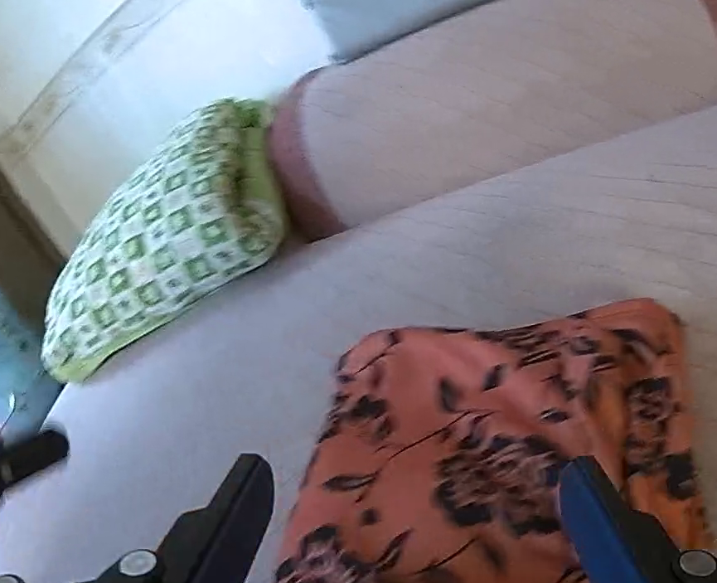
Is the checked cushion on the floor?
no
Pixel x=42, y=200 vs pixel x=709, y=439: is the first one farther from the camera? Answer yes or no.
Yes
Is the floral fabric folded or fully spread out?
folded
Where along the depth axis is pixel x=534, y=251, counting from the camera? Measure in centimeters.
It's roughly 49 cm from the lens.
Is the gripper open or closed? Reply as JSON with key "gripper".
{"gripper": "open"}
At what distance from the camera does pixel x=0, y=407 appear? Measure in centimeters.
Maybe 108 cm.
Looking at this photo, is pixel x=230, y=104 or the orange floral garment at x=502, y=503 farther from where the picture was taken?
I think pixel x=230, y=104.
